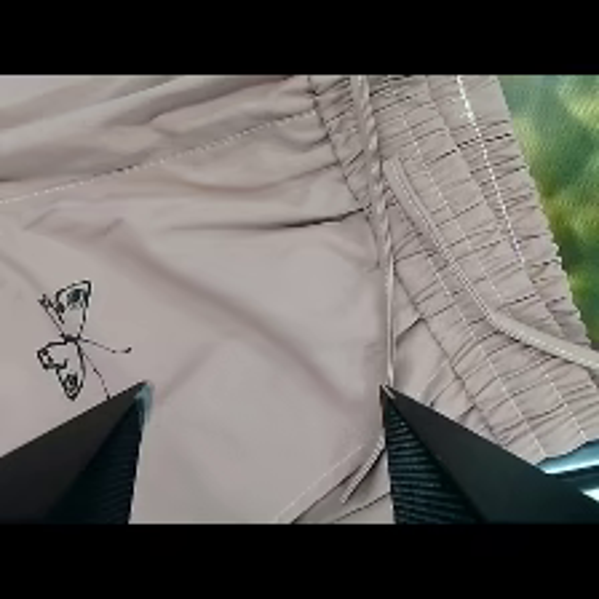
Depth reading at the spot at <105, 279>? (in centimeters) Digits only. 36.5
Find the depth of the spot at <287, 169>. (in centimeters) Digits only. 32.8
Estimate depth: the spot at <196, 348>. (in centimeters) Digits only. 35.4
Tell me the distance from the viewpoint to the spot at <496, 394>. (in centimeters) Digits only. 31.0
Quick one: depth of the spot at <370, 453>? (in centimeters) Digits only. 33.0
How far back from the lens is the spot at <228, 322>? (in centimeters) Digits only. 34.7
